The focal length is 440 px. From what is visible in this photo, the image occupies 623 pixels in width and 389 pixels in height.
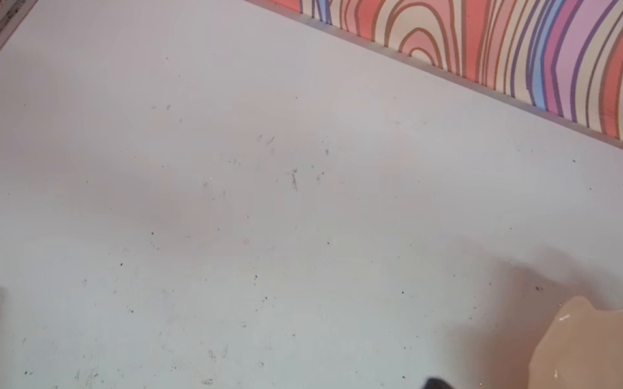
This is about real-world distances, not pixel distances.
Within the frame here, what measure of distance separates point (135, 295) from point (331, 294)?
164 millimetres

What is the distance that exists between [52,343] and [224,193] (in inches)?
7.11

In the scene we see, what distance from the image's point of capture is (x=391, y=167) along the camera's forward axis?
19.18 inches

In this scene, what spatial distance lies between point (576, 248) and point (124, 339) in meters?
0.457

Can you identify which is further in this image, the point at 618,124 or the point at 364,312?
the point at 618,124

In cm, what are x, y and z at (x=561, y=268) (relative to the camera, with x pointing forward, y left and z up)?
(51.4, -23.0, -6.5)

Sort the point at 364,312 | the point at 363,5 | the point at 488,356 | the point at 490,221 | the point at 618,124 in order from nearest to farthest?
the point at 364,312
the point at 488,356
the point at 490,221
the point at 363,5
the point at 618,124

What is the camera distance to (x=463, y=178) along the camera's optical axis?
519mm

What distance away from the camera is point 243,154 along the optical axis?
1.375 feet

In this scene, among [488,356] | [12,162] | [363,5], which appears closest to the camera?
[12,162]

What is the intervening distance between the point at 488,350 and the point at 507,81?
0.340m

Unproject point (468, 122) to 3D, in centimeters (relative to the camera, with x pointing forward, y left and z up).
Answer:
(56.4, -16.9, 7.9)

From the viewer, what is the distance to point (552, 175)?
22.70 inches

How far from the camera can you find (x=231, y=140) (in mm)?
420

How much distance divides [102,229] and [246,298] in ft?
0.420

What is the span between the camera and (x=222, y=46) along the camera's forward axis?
1.538ft

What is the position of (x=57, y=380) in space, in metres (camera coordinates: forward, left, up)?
(0.274, 0.172, -0.120)

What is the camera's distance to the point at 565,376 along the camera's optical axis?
0.426 meters

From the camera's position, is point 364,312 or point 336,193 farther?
point 336,193

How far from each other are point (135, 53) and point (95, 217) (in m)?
0.177

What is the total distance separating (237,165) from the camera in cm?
41.1

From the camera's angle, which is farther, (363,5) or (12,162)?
(363,5)

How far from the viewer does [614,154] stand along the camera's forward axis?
637 mm
